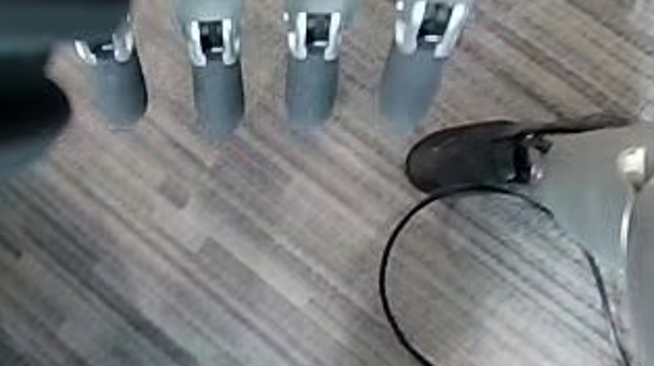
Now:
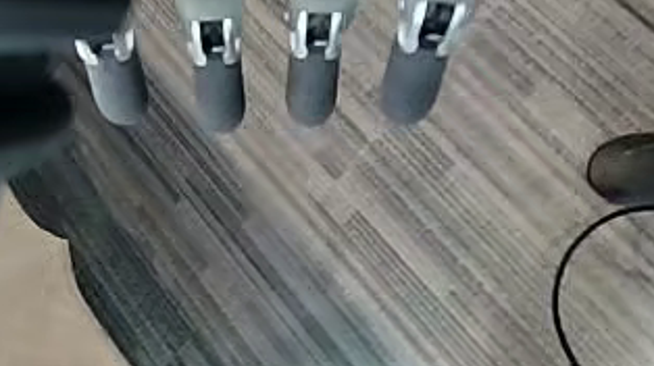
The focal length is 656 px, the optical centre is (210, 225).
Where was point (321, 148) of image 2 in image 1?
[163, 180]
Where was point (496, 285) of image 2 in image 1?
[348, 286]
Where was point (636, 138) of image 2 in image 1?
[442, 133]
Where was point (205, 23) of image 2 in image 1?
on the gripper
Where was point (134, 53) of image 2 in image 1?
on the gripper
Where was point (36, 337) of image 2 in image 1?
out of view
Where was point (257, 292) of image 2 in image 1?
[121, 336]
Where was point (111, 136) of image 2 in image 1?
out of view
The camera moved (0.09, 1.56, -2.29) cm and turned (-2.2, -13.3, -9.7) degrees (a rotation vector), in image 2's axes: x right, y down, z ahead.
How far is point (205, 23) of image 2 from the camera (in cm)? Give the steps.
Match in image 1: it moves with the camera, so can't triangulate
Depth by eye ≈ 15.6 cm
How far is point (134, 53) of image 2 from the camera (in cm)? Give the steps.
Match in image 1: it moves with the camera, so can't triangulate
Depth by eye ≈ 16.0 cm
